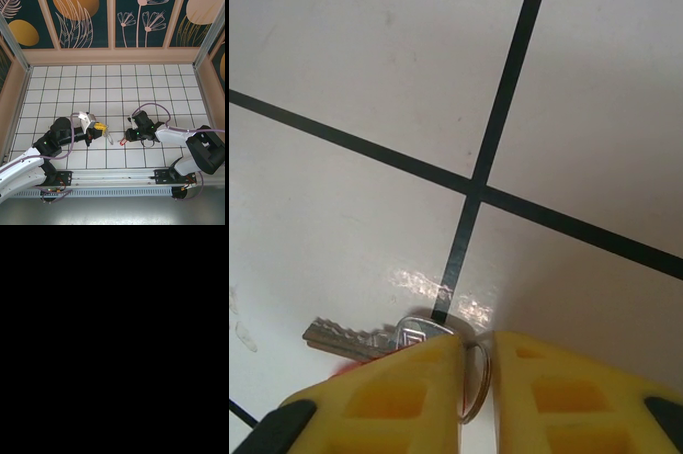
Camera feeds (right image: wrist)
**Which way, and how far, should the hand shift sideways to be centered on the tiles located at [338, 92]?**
3.7 cm to the left

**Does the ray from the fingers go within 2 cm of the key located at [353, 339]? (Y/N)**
N

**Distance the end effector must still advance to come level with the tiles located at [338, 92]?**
4.7 cm

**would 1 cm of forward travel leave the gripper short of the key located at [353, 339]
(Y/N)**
Y

